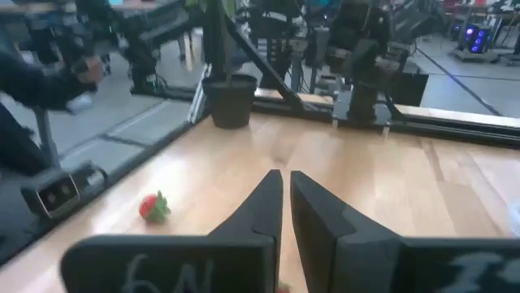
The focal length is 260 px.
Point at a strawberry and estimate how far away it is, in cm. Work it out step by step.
Position in the image: (154, 210)
Edge pixels: (148, 194), (158, 222)
Apparent size = √((158 − 148)² + (222 − 194)²) = 30 px
Actual size ≈ 3.7 cm
Distance = focal length × actual size ÷ apparent size = 260 × 3.7 ÷ 30 = 32.1 cm
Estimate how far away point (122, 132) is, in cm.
232.9
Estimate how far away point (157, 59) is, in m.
0.740
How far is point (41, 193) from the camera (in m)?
0.310
